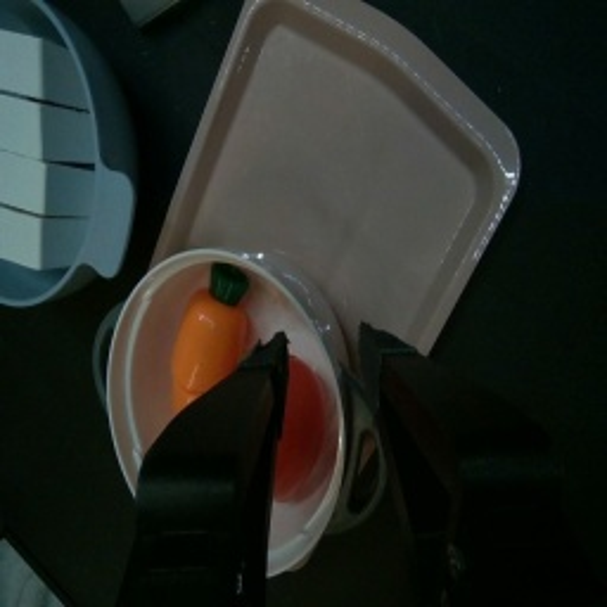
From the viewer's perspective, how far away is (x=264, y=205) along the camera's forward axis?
0.659 ft

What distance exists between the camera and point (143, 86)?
0.687 ft

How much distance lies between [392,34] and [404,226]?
6.8 centimetres

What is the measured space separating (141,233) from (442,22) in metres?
0.182

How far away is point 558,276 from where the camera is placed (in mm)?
176

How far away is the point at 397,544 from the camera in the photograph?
0.212 meters

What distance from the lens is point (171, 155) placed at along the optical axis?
209mm

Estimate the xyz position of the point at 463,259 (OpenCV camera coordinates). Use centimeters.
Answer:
(7.7, -1.5, 18.0)

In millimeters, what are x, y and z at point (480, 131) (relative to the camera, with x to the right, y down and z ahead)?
(81, -59, 171)

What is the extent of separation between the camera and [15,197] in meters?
0.186

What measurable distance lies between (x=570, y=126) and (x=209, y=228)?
18.1 cm

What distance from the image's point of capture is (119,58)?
0.212m

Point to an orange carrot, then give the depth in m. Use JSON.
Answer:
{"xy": [205, 349], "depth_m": 0.180}

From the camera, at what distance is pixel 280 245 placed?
20.1cm

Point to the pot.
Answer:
[297, 297]

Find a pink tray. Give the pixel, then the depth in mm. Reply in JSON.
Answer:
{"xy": [356, 169], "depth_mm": 187}

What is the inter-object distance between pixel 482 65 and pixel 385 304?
9.6cm
